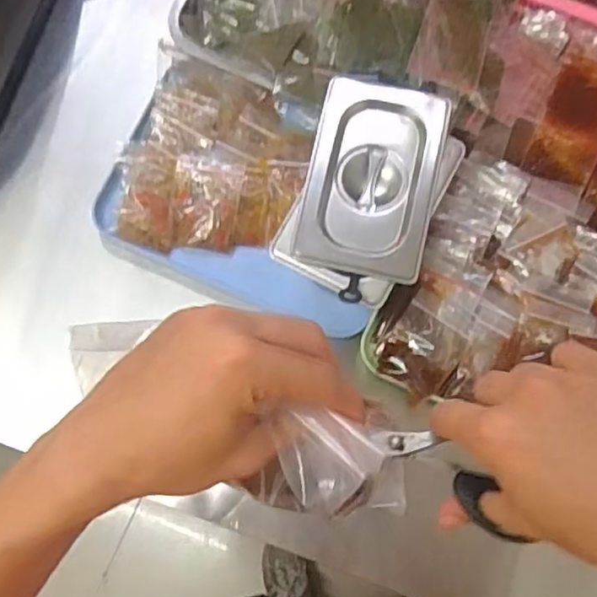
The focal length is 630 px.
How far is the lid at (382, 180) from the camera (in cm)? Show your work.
Endpoints: (393, 86), (350, 277)
Real size: about 17.2 cm
Size in the image = sqrt((393 - 350)^2 + (277 - 86)^2) = 196 px
Distance = focal length * real size / size in the image = 630 * 17.2 / 196 = 55.3 cm
